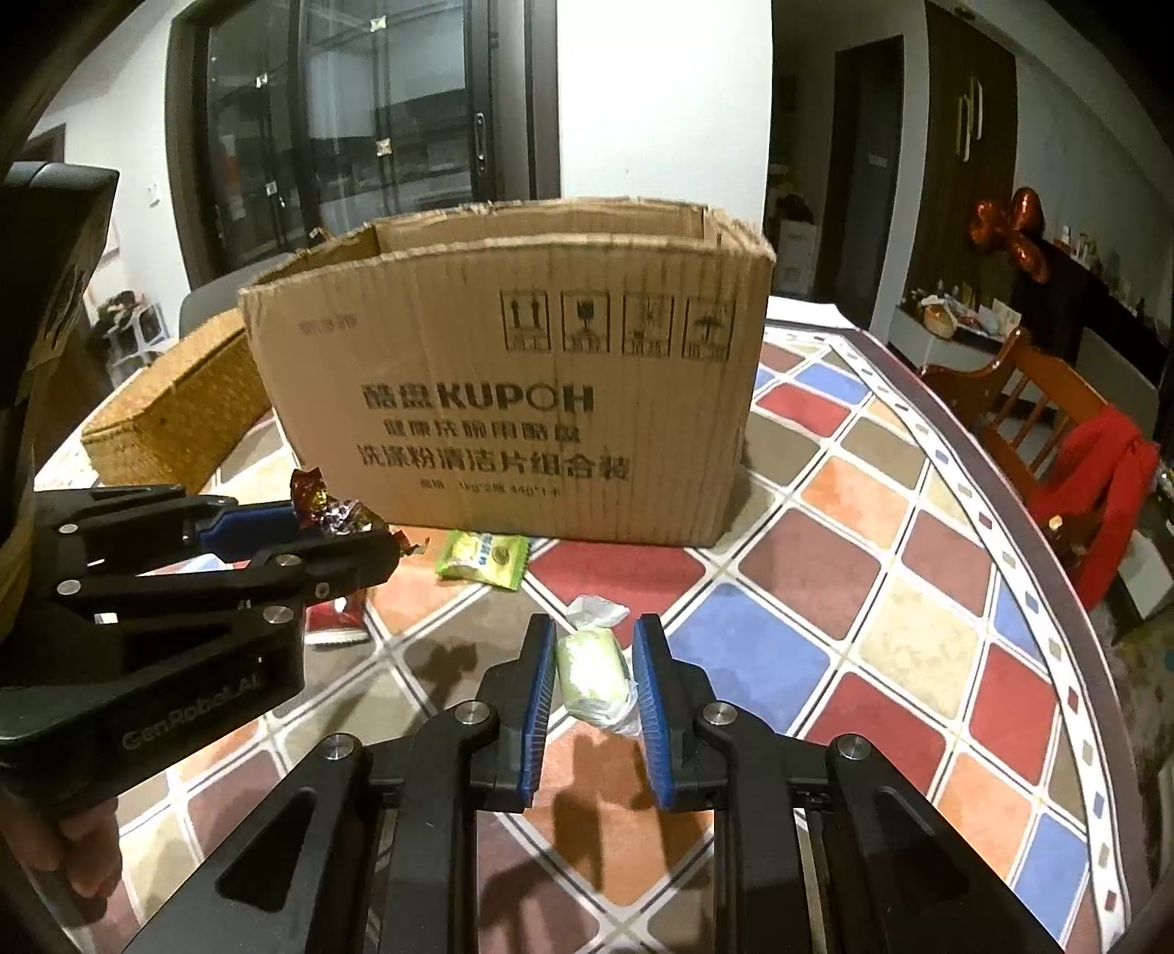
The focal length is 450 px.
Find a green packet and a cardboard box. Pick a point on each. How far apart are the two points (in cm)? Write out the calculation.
Green packet: at (483, 558), depth ≈ 21.5 cm
Cardboard box: at (540, 369), depth ≈ 16.5 cm
Offset across the image ≈ 8.4 cm
Depth offset = 21.5 - 16.5 = 5.0 cm
Distance = sqrt(offset across the image^2 + depth offset^2) = sqrt(8.4^2 + 5.0^2) = 9.8 cm
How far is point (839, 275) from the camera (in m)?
2.554
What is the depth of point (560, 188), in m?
1.074
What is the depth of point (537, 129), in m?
0.941
